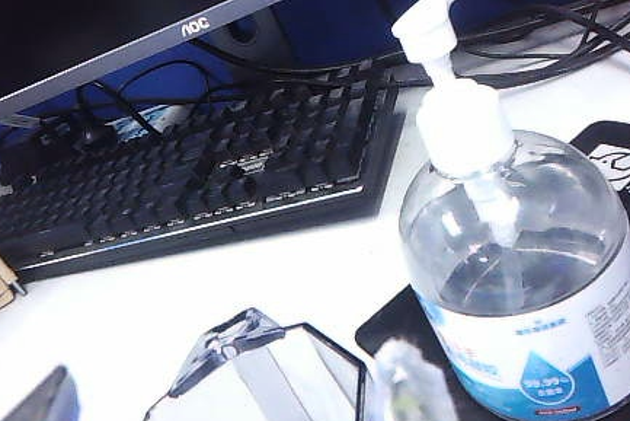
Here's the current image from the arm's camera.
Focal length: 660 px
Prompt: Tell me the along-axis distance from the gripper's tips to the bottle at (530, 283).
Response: 4.1in.

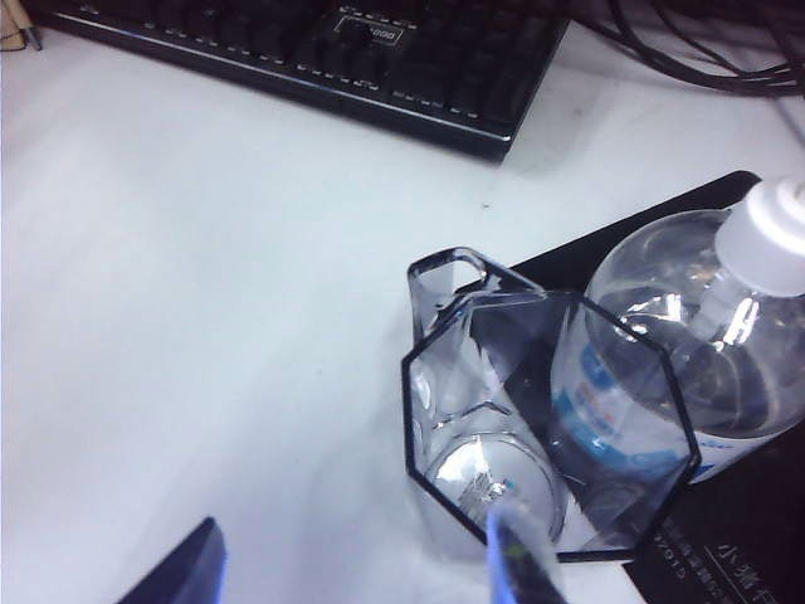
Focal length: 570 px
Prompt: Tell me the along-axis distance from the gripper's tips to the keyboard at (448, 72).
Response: 11.0in.

